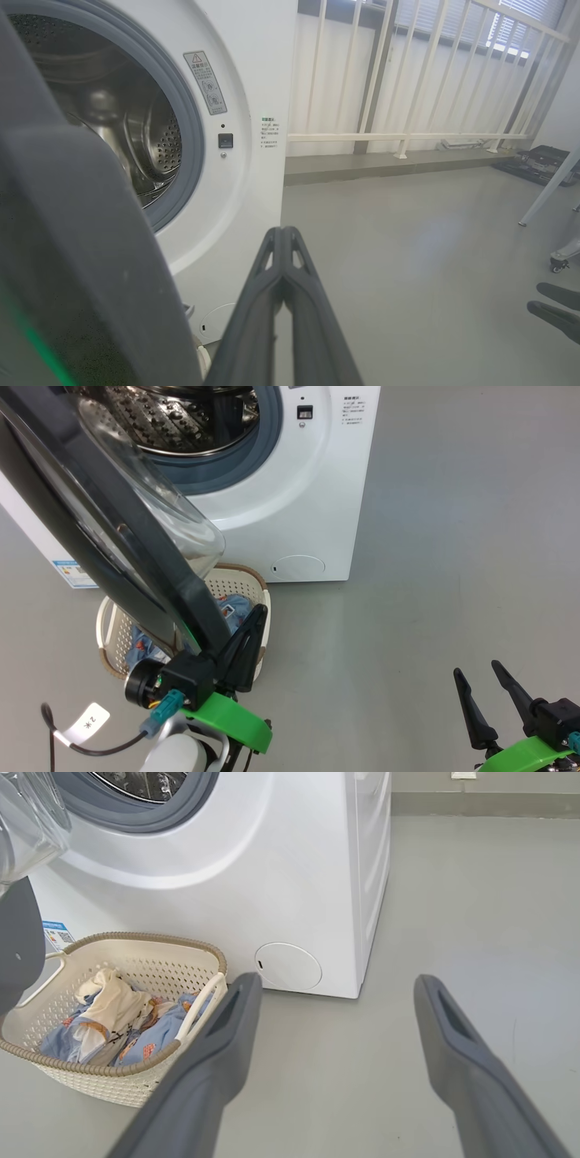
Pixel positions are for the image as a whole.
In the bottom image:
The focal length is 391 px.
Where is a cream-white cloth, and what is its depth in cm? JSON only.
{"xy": [113, 1004], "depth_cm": 53.1}
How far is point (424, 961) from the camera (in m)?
0.66
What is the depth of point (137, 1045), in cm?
49.5
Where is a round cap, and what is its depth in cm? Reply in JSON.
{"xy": [288, 966], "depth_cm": 57.2}
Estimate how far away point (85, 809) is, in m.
0.50
